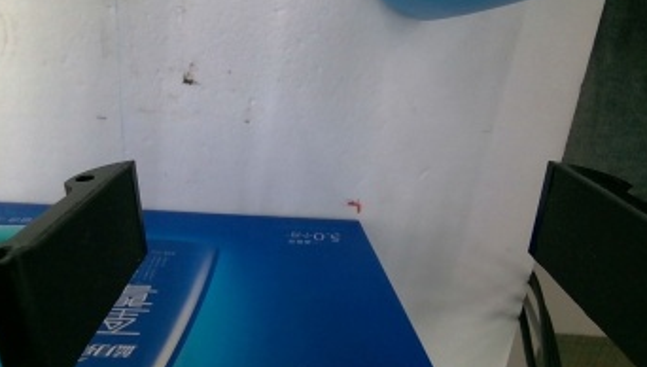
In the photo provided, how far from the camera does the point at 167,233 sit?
0.771ft

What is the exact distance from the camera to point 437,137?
0.277 metres

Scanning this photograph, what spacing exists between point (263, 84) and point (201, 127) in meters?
0.047

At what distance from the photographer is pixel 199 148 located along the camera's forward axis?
25.4 cm

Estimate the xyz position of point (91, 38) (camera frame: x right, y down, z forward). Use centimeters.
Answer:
(-13.3, -8.3, 22.4)

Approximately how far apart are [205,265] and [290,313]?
55 millimetres

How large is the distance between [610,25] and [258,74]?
304 mm

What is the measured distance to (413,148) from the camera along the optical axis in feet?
0.907

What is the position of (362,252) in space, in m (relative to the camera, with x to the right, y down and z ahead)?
(0.022, 0.040, 0.243)

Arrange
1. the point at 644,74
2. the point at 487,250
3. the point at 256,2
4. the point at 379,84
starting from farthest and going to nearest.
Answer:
the point at 644,74
the point at 487,250
the point at 379,84
the point at 256,2

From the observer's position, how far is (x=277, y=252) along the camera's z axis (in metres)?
0.231

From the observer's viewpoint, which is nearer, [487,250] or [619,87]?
[487,250]

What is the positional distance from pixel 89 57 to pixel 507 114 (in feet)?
0.869

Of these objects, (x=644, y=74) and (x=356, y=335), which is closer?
(x=356, y=335)

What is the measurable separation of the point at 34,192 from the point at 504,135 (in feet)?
1.009

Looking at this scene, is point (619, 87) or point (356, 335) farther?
point (619, 87)

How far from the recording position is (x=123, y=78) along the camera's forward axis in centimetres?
23.4

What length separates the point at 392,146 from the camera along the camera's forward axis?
27.4cm

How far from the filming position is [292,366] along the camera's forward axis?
155 millimetres

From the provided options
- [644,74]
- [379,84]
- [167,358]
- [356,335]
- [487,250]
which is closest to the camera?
[167,358]

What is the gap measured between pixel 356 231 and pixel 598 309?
18.6 cm

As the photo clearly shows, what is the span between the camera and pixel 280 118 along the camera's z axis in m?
0.256

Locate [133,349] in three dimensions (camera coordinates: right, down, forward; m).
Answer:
(-0.071, 0.062, 0.152)
